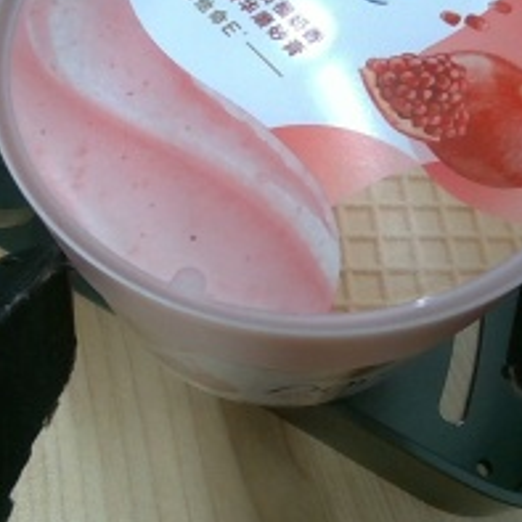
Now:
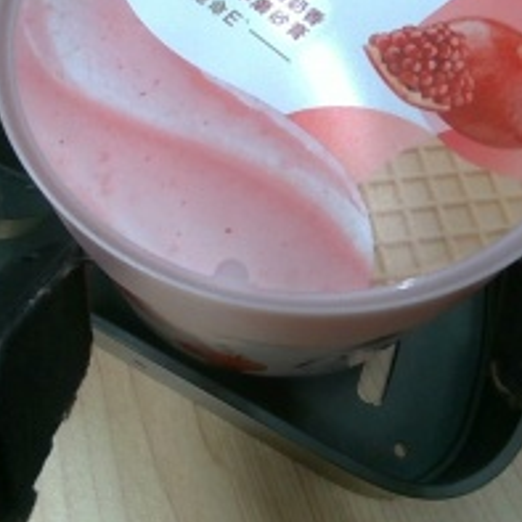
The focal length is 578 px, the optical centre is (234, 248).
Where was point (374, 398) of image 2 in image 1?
[456, 419]
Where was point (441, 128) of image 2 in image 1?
moved
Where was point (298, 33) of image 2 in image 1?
moved
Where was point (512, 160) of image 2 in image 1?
moved
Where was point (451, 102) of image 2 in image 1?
moved
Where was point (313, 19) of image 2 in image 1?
moved
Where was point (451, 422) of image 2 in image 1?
out of view
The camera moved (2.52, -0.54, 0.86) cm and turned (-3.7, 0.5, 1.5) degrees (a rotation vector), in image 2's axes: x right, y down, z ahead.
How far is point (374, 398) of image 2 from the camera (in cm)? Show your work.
Match in image 1: (456, 419)
Lens distortion: small
With the camera's turn undone = (456, 419) rotated by (3.7, -0.5, -1.5) degrees = (450, 373)
Shift in x = 450 - 374 = 76 px
Pixels from centre = 450 - 234 = 216 px
Depth = (focal length * move right - pixels from centre * move ahead) / shift = (578 * 2.52 - 216 * 0.86) / 76 = (1456.56 - 185.76) / 76 = 1270.8 / 76 = 16.7 cm
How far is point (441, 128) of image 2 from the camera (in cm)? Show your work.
Match in image 1: it moved, so can't triangulate
Estimated depth ≈ 7.0 cm
